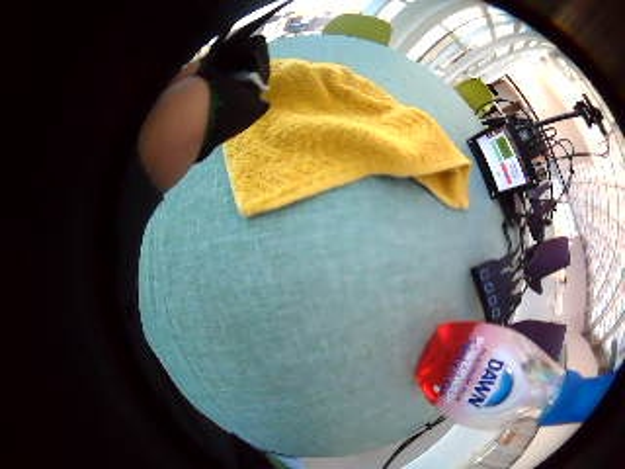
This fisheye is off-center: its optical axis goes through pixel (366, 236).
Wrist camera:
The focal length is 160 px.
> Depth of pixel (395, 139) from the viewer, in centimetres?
The camera is 12.2 centimetres from pixel (395, 139).
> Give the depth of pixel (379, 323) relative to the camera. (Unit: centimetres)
About 12.8 centimetres.
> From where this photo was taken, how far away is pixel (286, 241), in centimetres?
Around 11.1 centimetres.
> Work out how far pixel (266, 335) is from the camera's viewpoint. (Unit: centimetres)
It's about 9.2 centimetres away.
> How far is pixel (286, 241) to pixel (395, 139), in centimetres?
Close to 12.4 centimetres.
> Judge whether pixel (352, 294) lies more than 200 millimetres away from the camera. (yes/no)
no
